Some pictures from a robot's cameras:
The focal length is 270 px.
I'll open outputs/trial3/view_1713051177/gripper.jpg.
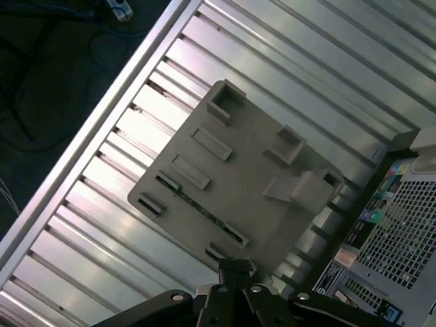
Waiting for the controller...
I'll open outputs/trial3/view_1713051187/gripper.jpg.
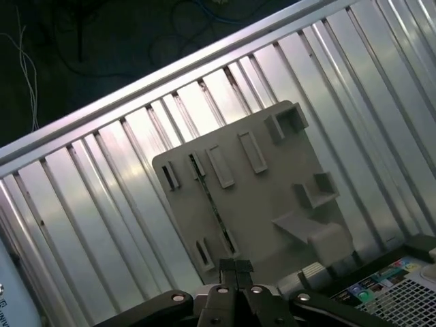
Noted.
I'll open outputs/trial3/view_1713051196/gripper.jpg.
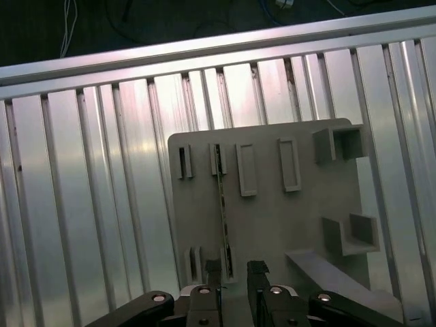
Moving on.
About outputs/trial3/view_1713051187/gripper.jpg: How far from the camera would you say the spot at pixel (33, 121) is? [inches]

46.4 inches

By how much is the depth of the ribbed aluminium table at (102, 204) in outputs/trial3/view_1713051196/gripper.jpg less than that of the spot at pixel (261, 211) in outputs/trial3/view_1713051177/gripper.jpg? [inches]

2.5 inches

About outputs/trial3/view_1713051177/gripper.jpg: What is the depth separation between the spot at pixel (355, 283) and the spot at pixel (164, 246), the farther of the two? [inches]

2.4 inches

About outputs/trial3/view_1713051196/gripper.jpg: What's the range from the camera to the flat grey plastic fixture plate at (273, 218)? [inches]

11.6 inches

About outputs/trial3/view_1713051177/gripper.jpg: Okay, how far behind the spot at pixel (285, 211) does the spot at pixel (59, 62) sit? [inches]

32.5 inches

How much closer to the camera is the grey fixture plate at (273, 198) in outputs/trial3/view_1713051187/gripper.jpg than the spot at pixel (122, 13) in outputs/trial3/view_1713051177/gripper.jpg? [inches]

32.7 inches

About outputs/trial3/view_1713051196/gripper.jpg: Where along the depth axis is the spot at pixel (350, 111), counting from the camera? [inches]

12.2 inches

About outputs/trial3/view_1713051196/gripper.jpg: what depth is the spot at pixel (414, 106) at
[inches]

12.4 inches

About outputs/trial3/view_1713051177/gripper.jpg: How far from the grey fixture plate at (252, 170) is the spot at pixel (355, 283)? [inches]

7.0 inches

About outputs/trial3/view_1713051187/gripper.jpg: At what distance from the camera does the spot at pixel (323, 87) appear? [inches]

14.9 inches

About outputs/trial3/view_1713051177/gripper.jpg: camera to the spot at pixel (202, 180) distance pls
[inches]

13.8 inches

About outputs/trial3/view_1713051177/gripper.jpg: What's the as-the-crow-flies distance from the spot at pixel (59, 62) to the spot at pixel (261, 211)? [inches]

48.7 inches

